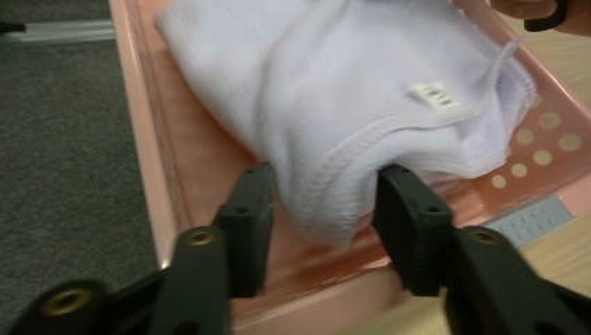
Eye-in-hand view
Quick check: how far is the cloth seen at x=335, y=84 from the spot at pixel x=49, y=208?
It comes to 894 millimeters.

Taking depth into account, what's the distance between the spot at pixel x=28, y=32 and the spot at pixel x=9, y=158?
Around 466 millimeters, point to point.

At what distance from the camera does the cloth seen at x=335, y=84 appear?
I'd estimate 141 millimeters.

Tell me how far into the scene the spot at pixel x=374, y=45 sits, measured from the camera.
Roughly 159 millimeters from the viewpoint.

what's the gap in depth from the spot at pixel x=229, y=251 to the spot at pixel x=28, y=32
About 900 millimeters.

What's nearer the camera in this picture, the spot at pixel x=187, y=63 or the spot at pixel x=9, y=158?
That's the spot at pixel x=187, y=63.

